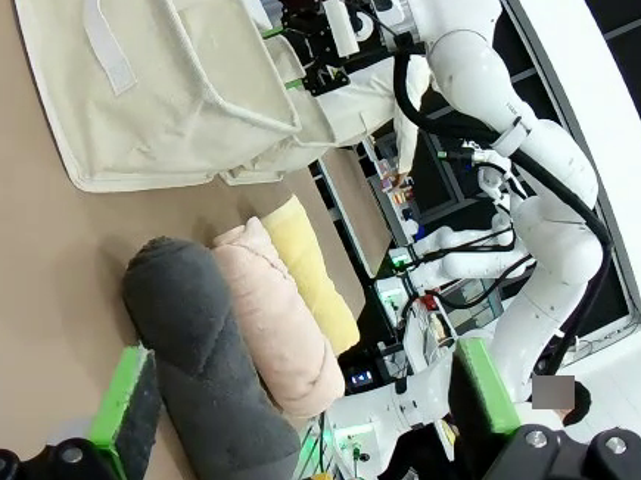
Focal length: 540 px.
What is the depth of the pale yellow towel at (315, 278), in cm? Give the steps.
Actual size ≈ 20.5 cm
Opposite edges: (279, 208), (350, 345)
Size in pixels = sqrt((350 - 279)^2 + (345 - 208)^2) = 154 px
Depth = focal length * actual size / size in pixels = 540 * 20.5 / 154 = 71.9 cm
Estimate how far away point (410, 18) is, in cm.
68.8
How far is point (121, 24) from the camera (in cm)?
37.5
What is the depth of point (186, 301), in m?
0.369
